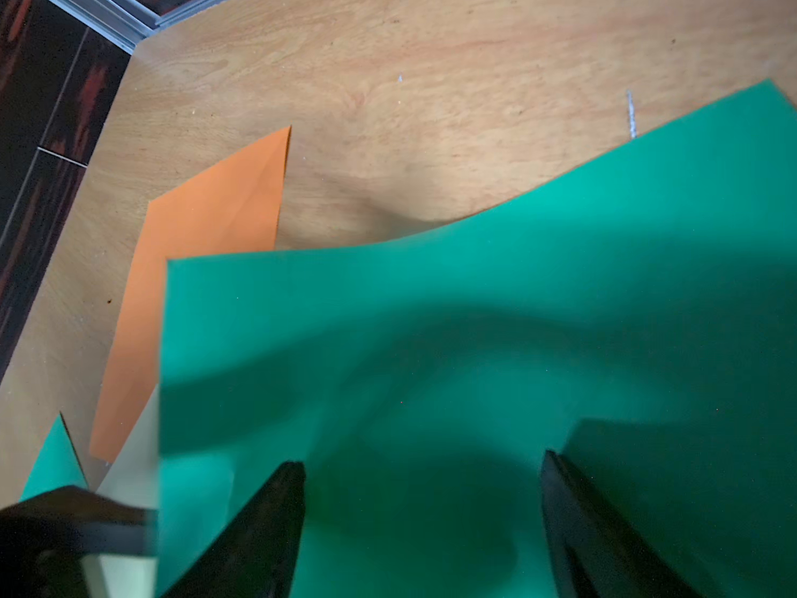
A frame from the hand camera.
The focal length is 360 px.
Figure out the distance from the fingertips to the green paper at <56, 471>. Answer in inches. Round it. Format: JSON
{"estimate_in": 14}
Which horizontal and vertical shift centers the end effector on the orange paper at <217, 215> in inches? Round it. Format: JSON Count left and up as positive.
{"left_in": 5, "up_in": 1}
what is distance of the green sheet at <667, 320> to the camera
Answer in inches. Round it. Format: JSON
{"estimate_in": 3}
Up or down relative to the camera picture to get the arm pointing at the green sheet at <667, 320>? Format: JSON
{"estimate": "up"}
Would you say the green sheet at <667, 320> is left or right of the gripper? Format: JSON
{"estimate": "right"}
